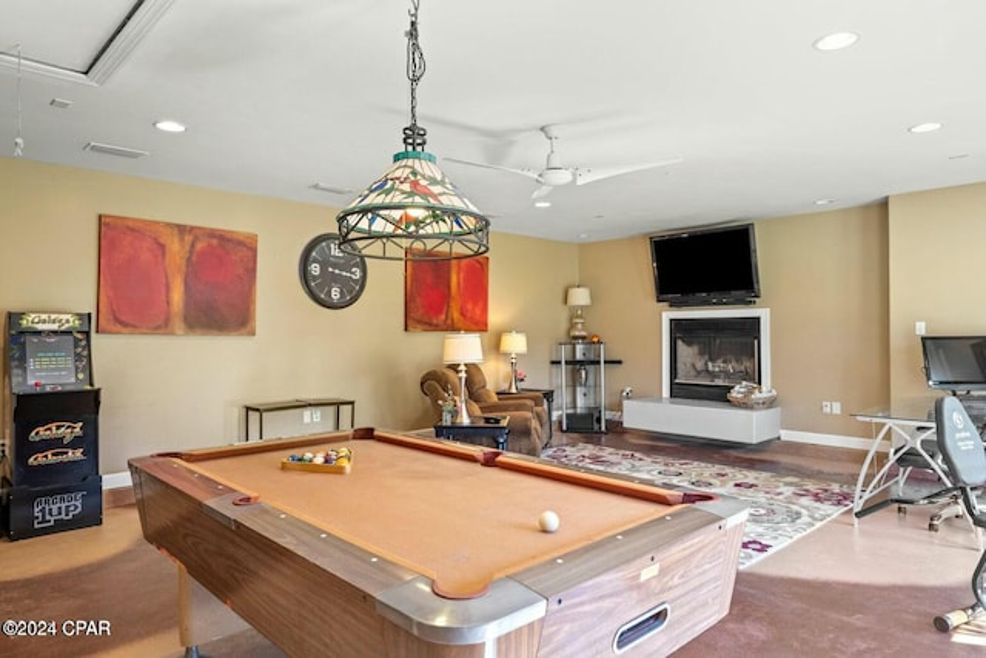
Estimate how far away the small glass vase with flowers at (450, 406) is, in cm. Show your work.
Edges: (449, 391), (450, 425)
Real span ~ 27.0 cm
Apparent span = sqrt((450 - 449)**2 + (425 - 391)**2) = 34 px
Focal length ~ 610 px
Distance from the camera = focal length * real span / apparent span = 610 * 27.0 / 34 = 484.4 cm
